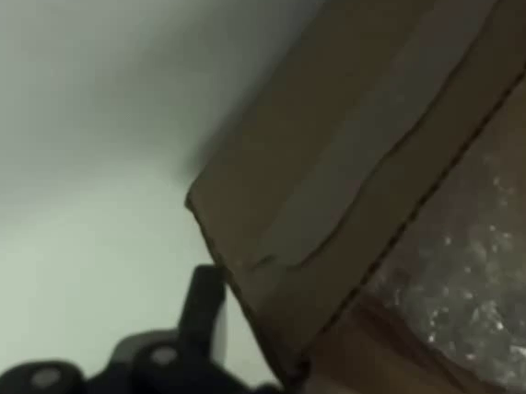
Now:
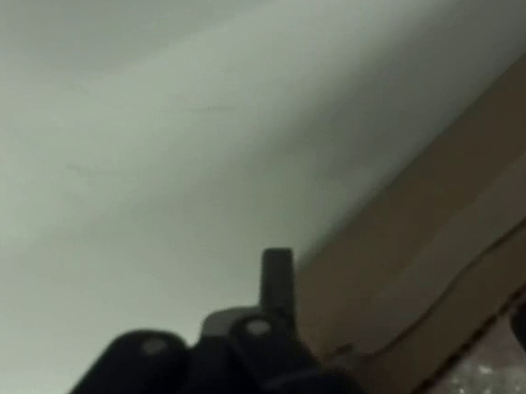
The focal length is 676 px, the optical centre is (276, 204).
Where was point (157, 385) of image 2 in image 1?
on the gripper
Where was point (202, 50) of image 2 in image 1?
out of view
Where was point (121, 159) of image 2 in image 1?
out of view
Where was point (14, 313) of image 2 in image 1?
out of view
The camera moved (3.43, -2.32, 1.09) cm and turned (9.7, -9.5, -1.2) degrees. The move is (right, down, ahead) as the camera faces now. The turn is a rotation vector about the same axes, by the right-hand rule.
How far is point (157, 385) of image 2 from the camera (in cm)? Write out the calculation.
In image 1: it moves with the camera, so can't triangulate
Depth ≈ 10.8 cm
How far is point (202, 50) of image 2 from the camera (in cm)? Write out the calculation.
In image 1: out of view, so can't triangulate
Depth ≈ 22.0 cm
